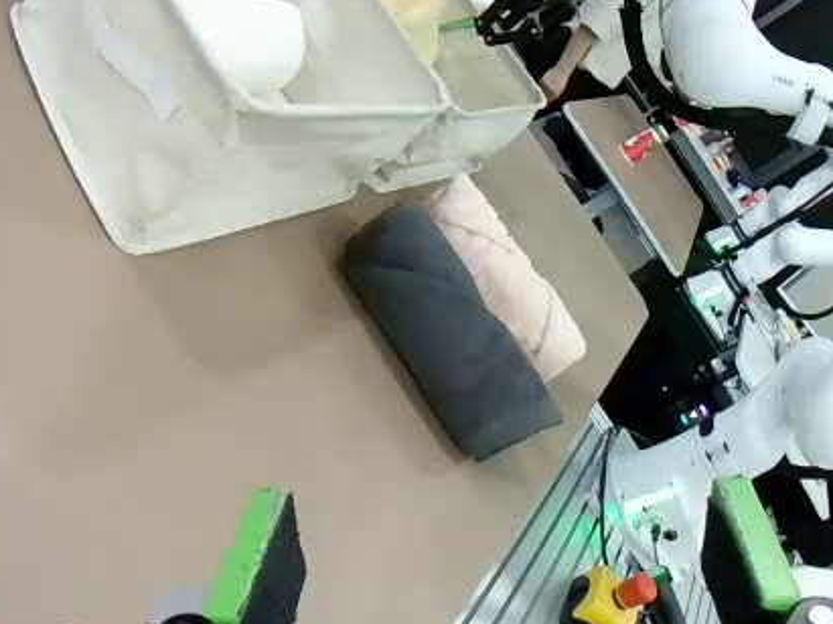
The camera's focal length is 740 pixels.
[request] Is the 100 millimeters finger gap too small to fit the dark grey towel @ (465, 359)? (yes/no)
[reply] No
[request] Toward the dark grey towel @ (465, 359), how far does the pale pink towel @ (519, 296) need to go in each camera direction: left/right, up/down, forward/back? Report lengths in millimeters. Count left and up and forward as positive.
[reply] [+46, -48, -139]
